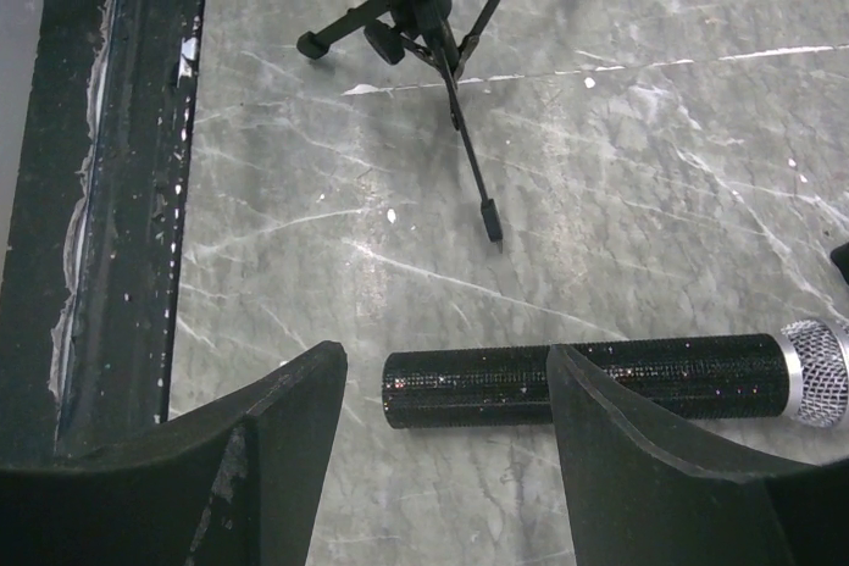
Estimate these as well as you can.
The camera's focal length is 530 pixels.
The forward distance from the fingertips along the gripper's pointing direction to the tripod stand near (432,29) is 18.9 cm.
